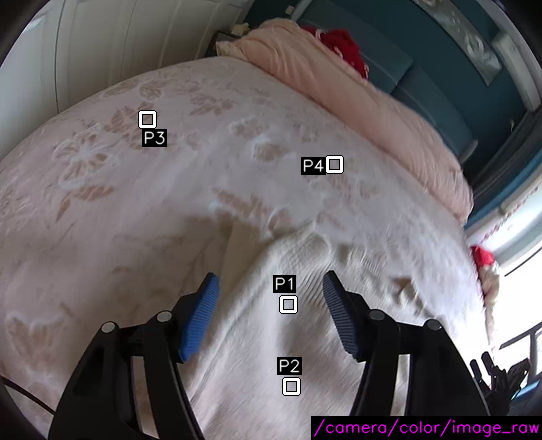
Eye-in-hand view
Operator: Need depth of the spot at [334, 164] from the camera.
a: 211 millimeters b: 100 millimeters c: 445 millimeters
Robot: c
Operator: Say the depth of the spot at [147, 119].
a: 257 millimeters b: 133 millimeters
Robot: a
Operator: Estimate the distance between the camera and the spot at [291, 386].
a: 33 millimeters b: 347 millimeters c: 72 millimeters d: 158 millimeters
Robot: d
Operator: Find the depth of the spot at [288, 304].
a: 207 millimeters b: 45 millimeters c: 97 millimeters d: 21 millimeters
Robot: a
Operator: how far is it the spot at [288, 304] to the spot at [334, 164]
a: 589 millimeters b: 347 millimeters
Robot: b
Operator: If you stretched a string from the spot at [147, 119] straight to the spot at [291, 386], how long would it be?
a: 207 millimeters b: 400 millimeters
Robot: b
